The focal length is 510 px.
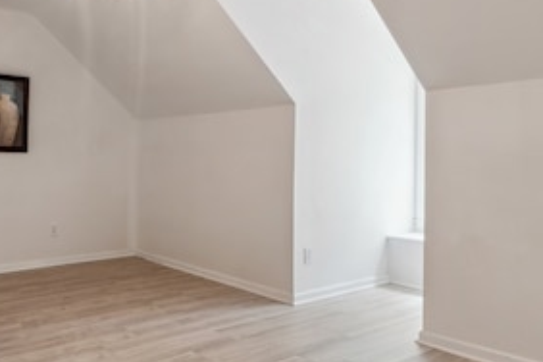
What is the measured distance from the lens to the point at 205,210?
4.76m

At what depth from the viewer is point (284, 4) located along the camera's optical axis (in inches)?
149

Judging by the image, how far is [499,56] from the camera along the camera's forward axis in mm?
2895

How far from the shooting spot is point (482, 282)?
10.4ft

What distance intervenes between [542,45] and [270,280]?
8.09 ft

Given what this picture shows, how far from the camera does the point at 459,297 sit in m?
3.25

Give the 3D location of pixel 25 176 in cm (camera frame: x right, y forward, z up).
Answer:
(-242, 463, 5)

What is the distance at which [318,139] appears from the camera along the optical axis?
423cm

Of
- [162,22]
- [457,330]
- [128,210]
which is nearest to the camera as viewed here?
[457,330]

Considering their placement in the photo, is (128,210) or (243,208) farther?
(128,210)

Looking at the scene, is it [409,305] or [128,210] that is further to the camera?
[128,210]

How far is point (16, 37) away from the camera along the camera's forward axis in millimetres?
4478

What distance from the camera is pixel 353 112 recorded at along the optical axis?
14.8 feet

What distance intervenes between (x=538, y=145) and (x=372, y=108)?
74.2 inches

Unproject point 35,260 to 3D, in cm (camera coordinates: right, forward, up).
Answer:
(-235, 472, -79)

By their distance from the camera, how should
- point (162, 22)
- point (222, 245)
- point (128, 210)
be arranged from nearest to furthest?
point (162, 22), point (222, 245), point (128, 210)

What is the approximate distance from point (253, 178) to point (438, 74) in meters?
1.73

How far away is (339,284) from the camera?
445 cm

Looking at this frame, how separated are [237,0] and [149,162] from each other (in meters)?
2.38

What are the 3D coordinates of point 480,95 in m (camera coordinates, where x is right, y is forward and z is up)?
(1.15, 3.13, 0.50)

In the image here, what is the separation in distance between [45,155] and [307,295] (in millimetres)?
2850

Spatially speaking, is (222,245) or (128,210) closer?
(222,245)

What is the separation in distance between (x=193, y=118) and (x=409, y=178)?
215cm
